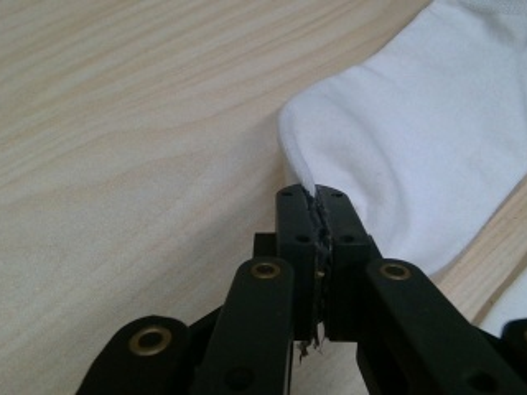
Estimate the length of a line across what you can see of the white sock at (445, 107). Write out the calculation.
True size: about 8.1 cm
Edges: (385, 48), (518, 180)
Size in the image = sqrt((518 - 385)^2 + (180 - 48)^2) = 187 px
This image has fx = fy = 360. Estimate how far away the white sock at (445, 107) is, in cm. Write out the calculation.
Distance from the camera = focal length * true size / size in the image = 360 * 8.1 / 187 = 15.6 cm
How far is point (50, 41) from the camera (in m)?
0.145
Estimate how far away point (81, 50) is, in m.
0.145
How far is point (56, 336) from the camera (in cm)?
10.6
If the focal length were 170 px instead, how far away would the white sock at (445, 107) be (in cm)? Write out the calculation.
Distance from the camera = focal length * true size / size in the image = 170 * 8.1 / 187 = 7.4 cm
